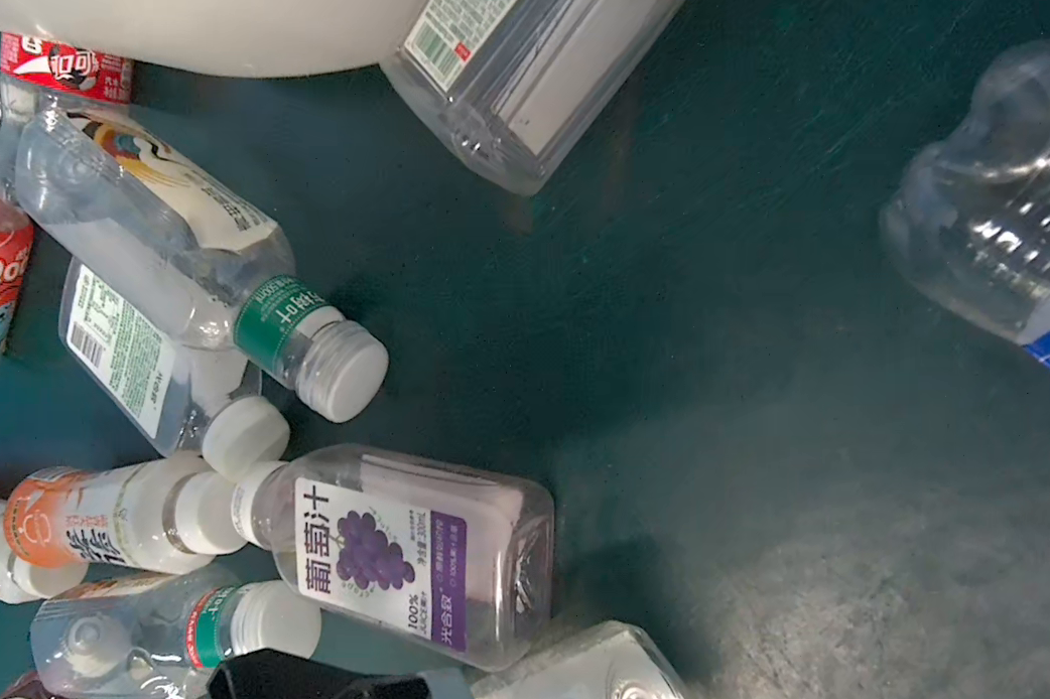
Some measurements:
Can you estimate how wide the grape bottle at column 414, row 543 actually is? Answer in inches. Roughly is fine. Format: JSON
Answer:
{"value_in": 3}
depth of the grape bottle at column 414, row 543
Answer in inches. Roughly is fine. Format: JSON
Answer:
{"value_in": 11}
